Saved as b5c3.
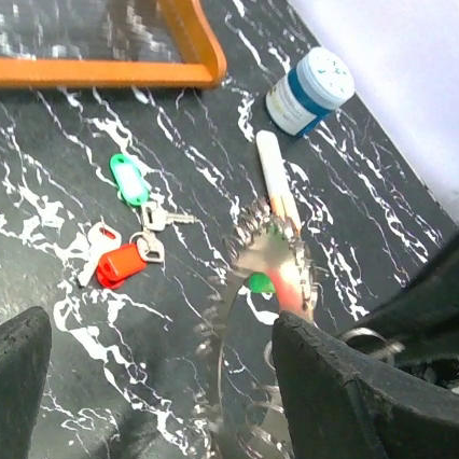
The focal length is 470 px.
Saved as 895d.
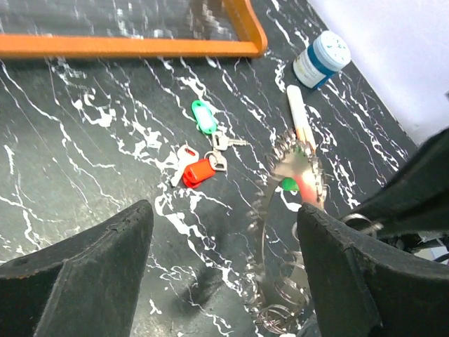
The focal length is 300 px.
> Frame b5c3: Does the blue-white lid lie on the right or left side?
Right.
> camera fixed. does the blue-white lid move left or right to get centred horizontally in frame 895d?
Left.
